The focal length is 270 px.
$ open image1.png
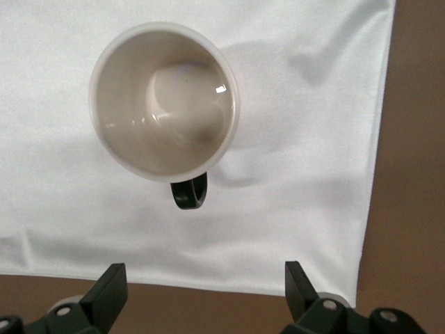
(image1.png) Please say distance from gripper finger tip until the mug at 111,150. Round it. 10 cm away.
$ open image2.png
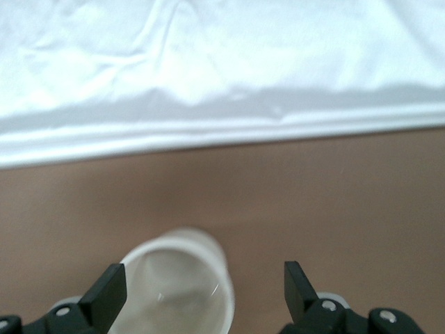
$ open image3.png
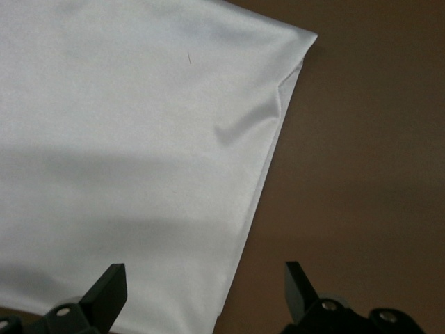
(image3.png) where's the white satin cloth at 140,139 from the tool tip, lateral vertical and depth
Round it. Head 7 cm to the left, 8 cm up and 11 cm forward.
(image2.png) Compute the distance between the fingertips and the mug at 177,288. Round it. 13 cm.
